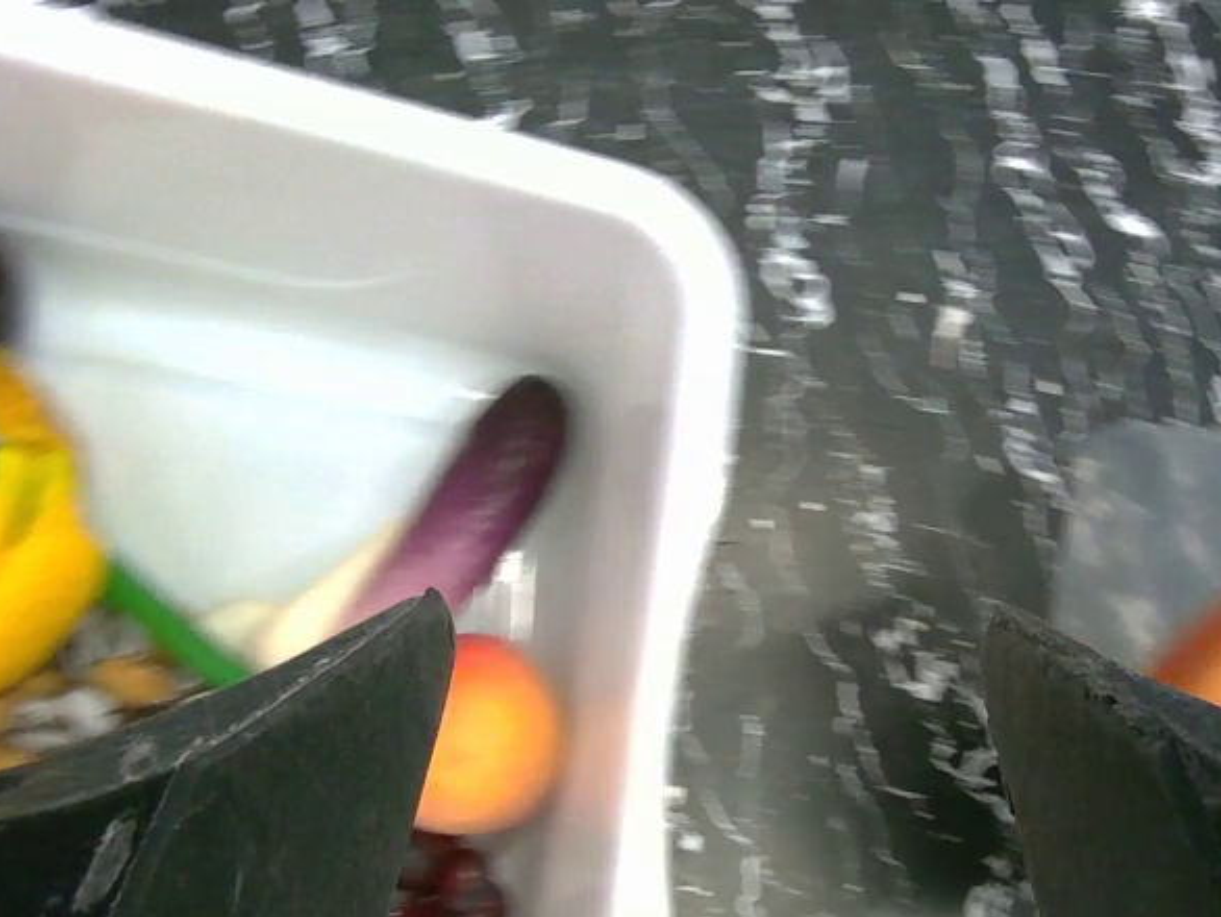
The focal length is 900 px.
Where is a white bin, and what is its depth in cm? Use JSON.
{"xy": [313, 255], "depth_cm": 32.7}
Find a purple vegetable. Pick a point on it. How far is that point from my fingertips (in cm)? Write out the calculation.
Where the fingertips would meet: pixel (711, 622), depth ≈ 14.9 cm
Purple vegetable: pixel (484, 499), depth ≈ 34.9 cm
Ahead = object depth - fingertip depth = 34.9 - 14.9 = 20.0 cm
Right of the fingertips ≈ -9.1 cm
Down from the fingertips ≈ -2.3 cm
Total distance = sqrt(ahead^2 + right^2 + down^2) = sqrt(20.0^2 + (-9.1)^2 + (-2.3)^2) = 22.1 cm
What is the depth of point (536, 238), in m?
0.292
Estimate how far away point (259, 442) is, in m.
0.364
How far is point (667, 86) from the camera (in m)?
0.447
